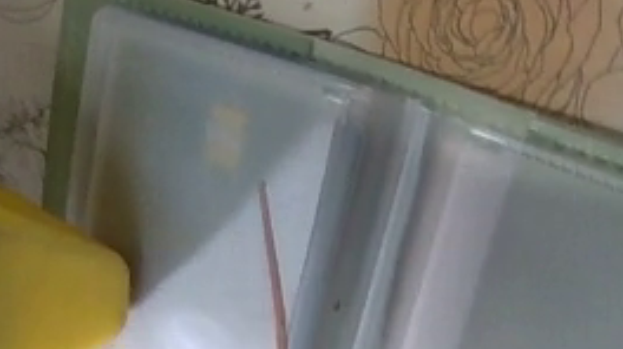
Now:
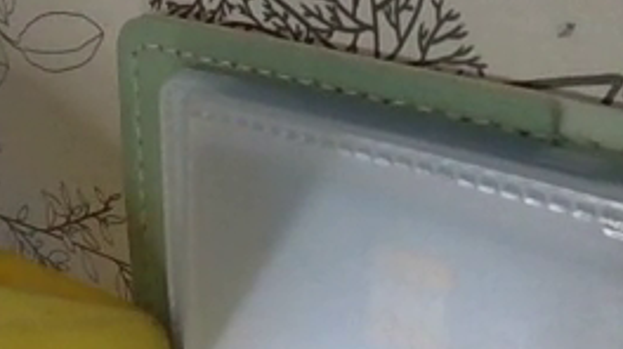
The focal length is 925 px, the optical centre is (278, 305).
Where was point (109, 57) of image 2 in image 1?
[57, 11]
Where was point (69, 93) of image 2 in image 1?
[26, 36]
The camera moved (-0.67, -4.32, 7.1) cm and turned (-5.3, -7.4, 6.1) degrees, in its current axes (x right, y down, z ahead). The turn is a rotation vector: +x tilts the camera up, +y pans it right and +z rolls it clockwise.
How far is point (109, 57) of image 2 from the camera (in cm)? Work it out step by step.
Same point in image 1: (57, 11)
Lens distortion: small
Without the rotation = (57, 11) rotated by (5.3, 7.4, -6.1) degrees = (140, -58)
Parallax in y = -58 - 57 = -115 px
Pixels from centre = -58 - 305 = -363 px
Depth = (focal length * move down - pixels from centre * move ahead) / parallax = (925 * (-4.32) - (-363) * 7.1) / (-115) = (-3996 - (-2577.3)) / (-115) = -1418.7 / (-115) = 12.3 cm
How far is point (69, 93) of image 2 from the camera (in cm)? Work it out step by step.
Same point in image 1: (26, 36)
Lens distortion: small
Without the rotation = (26, 36) rotated by (5.3, 7.4, -6.1) degrees = (113, -28)
Parallax in y = -28 - 93 = -121 px
Pixels from centre = -28 - 305 = -333 px
Depth = (focal length * move down - pixels from centre * move ahead) / parallax = (925 * (-4.32) - (-333) * 7.1) / (-121) = (-3996 - (-2364.3)) / (-121) = -1631.7 / (-121) = 13.5 cm
